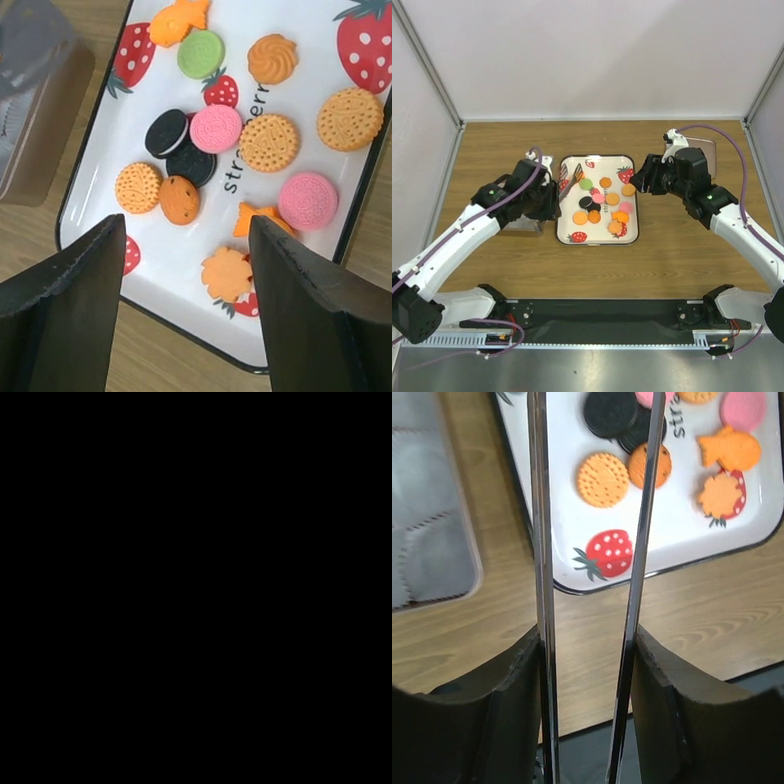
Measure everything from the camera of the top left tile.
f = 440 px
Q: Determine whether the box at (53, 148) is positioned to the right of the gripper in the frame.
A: nope
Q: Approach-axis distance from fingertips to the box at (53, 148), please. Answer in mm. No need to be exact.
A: 230
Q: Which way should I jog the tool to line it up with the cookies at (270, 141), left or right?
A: right
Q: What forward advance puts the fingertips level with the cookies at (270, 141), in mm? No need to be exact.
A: 156
